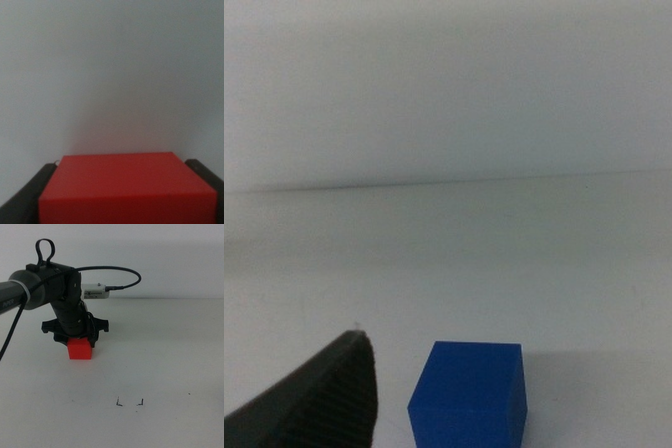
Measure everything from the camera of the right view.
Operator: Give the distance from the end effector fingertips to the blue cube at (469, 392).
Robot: The fingertips are 17.3 cm from the blue cube at (469, 392).
